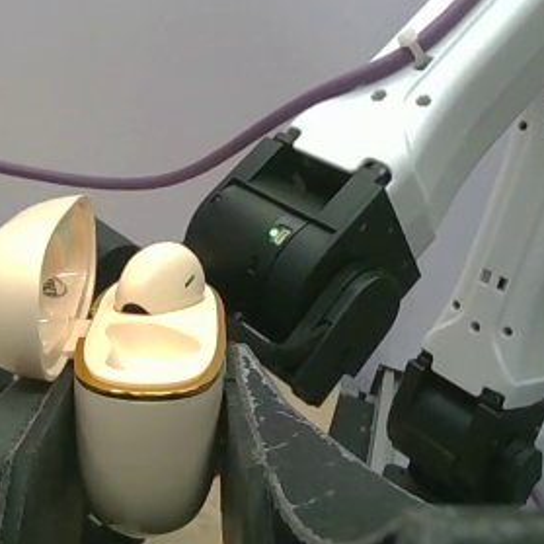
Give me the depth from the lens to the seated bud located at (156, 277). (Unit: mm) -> 133 mm.
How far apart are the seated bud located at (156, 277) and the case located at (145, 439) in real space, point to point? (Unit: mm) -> 32 mm.
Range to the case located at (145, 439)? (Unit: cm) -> 11.0 cm.
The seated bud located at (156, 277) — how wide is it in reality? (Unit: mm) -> 15 mm.
